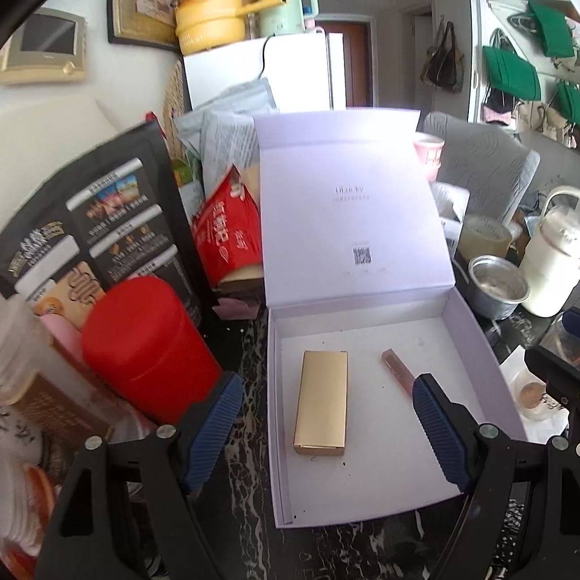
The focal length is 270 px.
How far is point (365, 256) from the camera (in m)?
0.304
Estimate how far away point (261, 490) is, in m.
0.211
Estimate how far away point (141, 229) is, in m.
0.221
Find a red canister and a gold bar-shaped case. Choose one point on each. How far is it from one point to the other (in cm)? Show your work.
Red canister: at (143, 343), depth ≈ 16.2 cm
Gold bar-shaped case: at (319, 433), depth ≈ 21.3 cm
Difference in the image plane ≈ 14.9 cm
Depth difference = 21.3 − 16.2 = 5.1 cm
Total distance = √(difference in the image plane² + depth difference²) = √(14.9² + 5.1²) = 15.7 cm
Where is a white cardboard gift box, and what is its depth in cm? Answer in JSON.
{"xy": [359, 275], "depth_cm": 30.1}
